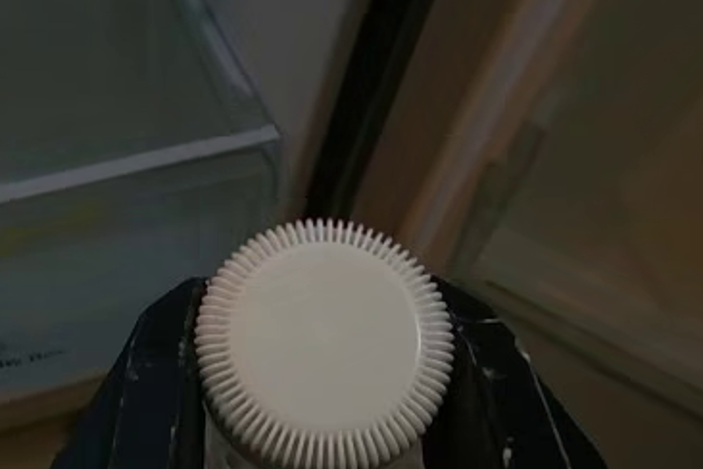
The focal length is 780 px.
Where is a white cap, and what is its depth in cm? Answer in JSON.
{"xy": [323, 323], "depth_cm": 8.4}
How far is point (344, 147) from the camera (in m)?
0.443
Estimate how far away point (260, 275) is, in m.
0.088
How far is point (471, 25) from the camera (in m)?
0.316
